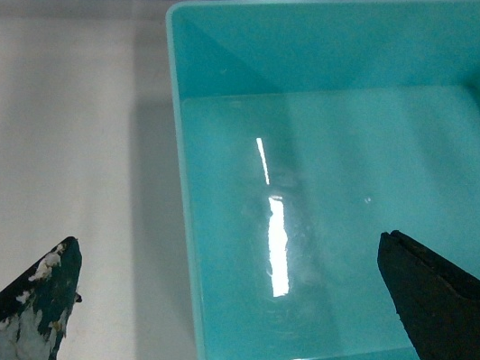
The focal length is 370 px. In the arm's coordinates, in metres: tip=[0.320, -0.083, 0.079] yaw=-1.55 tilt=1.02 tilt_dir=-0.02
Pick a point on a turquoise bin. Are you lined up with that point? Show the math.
Turquoise bin: pixel (329, 117)
Going straight down, the gripper lands at: (199, 313)
Error right in the picture: about 0.120 m
Error up in the picture: about 0.163 m
Picture right, in the arm's axes = (cos(yaw), sin(yaw)) = (cos(-1.55), sin(-1.55)) = (0.021, -1.000)
Picture up, in the arm's axes = (-sin(yaw), cos(yaw)) = (1.000, 0.021)
Move = error right * picture right + error up * picture up = 0.120 * (0.021, -1.000) + 0.163 * (1.000, 0.021) = (0.166, -0.117) m
Goal = tip + move = (0.320, -0.083) + (0.166, -0.117) = (0.486, -0.200) m
Length of the move = sqrt(0.166^2 + (-0.117)^2) = 0.203 m
Lined up (within 0.02 m)? 0.203 >= 0.02, so no
